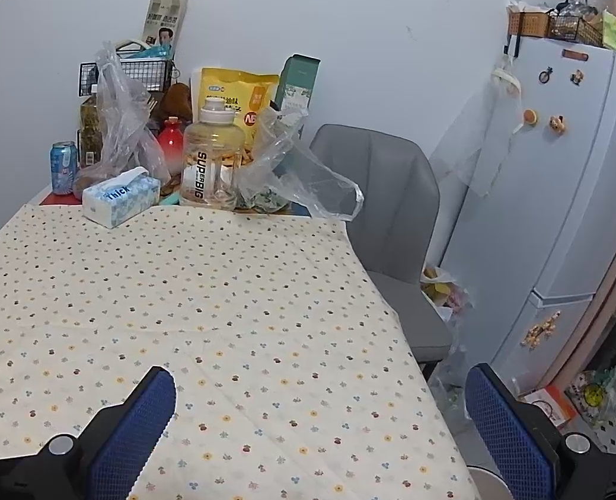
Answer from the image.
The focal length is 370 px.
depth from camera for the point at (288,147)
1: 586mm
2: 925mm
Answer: 1
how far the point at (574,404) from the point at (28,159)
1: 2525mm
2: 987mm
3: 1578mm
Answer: 1
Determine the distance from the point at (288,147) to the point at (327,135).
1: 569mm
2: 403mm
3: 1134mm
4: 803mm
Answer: 1
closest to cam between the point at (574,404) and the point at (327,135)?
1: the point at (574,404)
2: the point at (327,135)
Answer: 2
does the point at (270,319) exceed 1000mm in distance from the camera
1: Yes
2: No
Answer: 2
